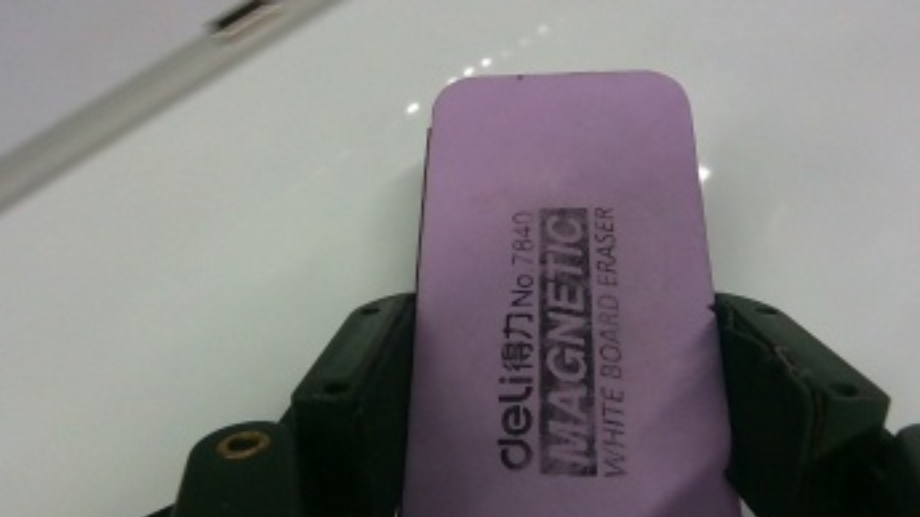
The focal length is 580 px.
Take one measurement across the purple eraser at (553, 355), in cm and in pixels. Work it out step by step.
Physical size ≈ 4.5 cm
Edges: (417, 355), (718, 355)
Apparent size = 718 - 417 = 301 px
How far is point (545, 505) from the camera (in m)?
0.079
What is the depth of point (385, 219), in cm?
14.0
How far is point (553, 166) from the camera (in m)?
0.098
